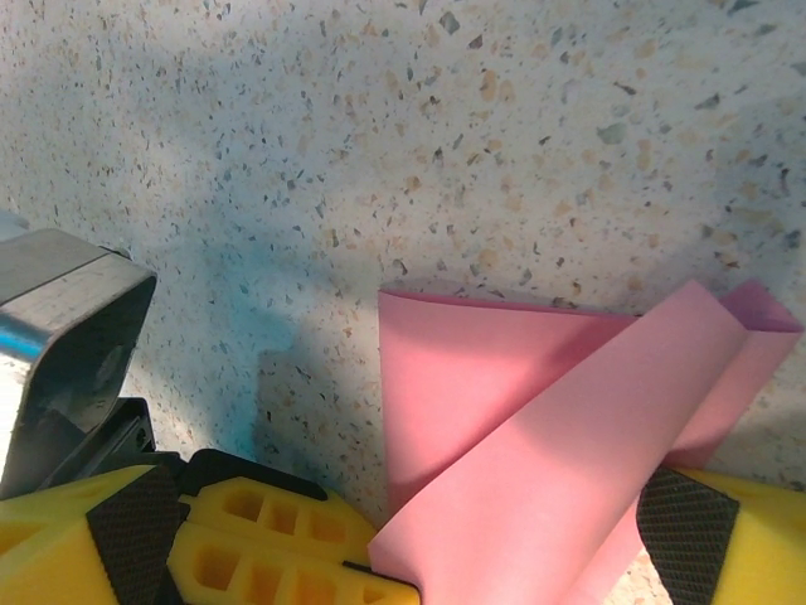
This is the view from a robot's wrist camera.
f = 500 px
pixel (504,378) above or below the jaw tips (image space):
above
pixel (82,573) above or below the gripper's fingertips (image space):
below
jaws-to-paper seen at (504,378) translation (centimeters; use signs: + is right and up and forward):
[+2, +1, +2]
